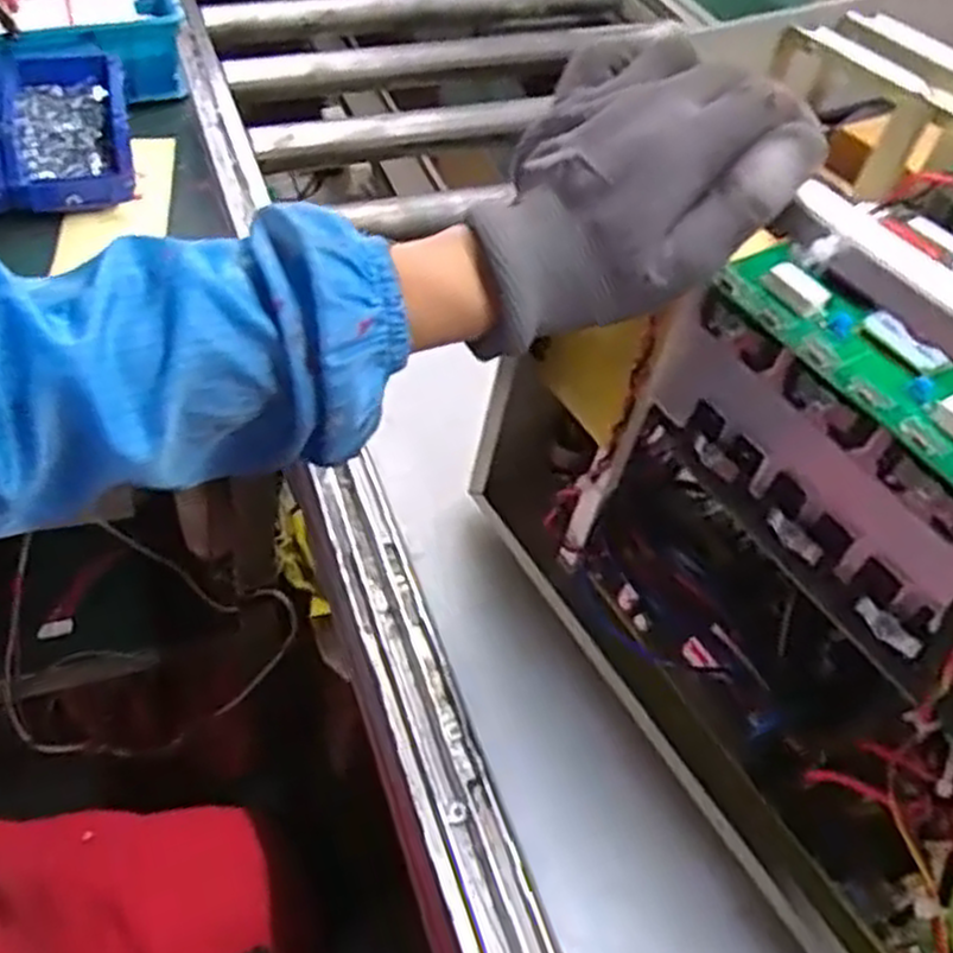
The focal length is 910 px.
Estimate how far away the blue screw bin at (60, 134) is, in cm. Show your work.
Endpoints: (68, 55), (68, 214)
Physical size ≈ 13.9 cm
Apparent size = 214 - 55 = 159 px
Depth = focal length · physical size / apparent size = 910 · 13.9 / 159 = 79.6 cm
